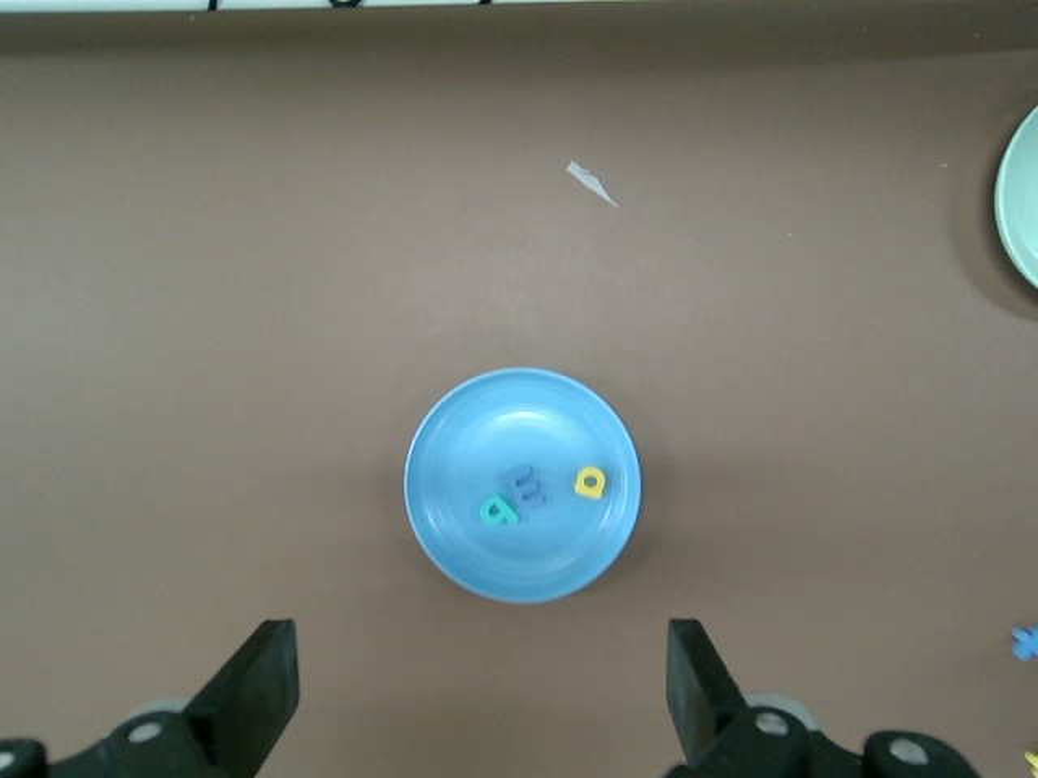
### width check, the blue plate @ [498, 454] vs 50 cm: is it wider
No.

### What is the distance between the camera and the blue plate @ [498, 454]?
Around 545 mm.

